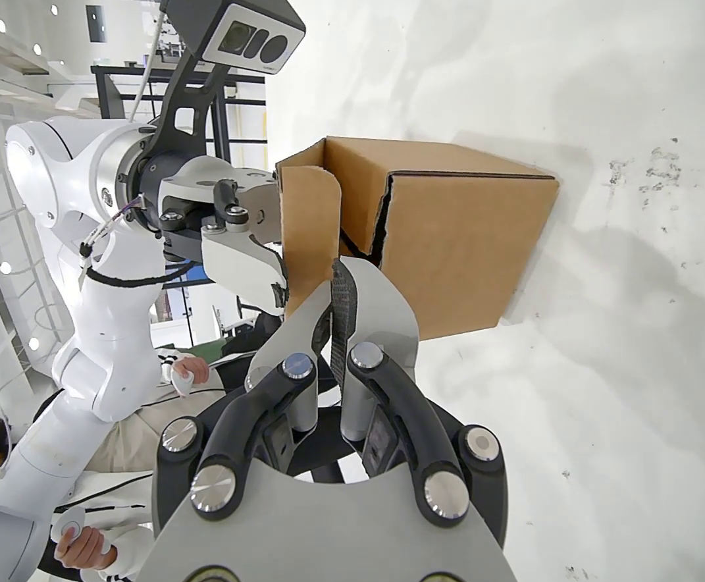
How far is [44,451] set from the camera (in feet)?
1.21

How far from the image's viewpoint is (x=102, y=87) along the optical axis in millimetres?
961

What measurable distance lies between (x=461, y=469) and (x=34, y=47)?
6083 millimetres

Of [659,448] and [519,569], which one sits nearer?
[659,448]

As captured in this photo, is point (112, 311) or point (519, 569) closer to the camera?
point (519, 569)

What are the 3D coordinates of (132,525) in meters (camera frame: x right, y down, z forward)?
(-0.512, 0.544, 0.707)

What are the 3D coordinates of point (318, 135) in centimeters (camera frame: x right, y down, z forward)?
(-4.6, -18.7, 37.0)

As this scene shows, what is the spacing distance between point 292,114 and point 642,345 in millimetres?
466

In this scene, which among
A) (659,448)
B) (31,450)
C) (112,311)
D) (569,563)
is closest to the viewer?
(659,448)

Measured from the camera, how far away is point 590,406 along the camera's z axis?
14.1cm

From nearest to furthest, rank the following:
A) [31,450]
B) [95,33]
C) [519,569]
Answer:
[519,569]
[31,450]
[95,33]

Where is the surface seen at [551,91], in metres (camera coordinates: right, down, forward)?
(0.086, -0.086, 0.131)

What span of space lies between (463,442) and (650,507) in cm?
12.0

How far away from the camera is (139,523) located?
0.71 metres

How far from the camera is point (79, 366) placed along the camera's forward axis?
34.8 centimetres

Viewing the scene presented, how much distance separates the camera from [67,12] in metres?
3.37

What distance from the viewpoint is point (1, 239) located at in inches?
135.33

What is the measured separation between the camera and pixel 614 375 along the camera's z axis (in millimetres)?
130

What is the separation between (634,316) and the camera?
0.12m

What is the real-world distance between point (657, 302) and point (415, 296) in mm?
89

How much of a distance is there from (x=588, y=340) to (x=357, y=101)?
0.848ft

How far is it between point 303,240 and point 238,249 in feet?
0.08

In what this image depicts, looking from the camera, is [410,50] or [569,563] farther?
[410,50]
